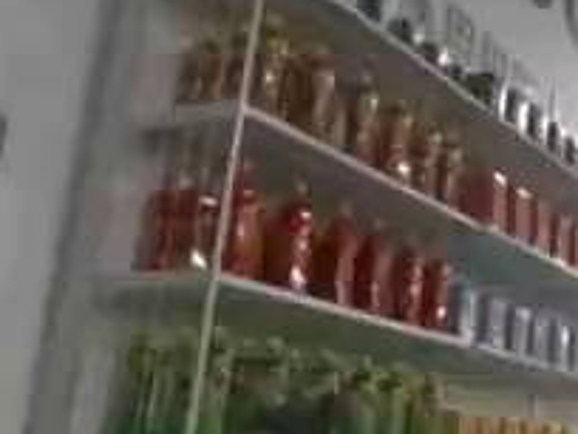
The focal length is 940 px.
Tell me the depth offset from the surface at <151, 378> to the surface at <548, 9>.
[A] 1.98 m [B] 3.20 m

A

camera to the surface at <165, 7> distance pls
[A] 2.01 m [B] 3.72 m

A

Any idea how far the surface at <548, 9> is from the surface at <134, 214>?
[A] 1.49 m [B] 2.46 m [C] 0.54 m [D] 0.90 m

B

the depth at the surface at <134, 214>?
[A] 0.88 m [B] 1.89 m [C] 0.41 m

B

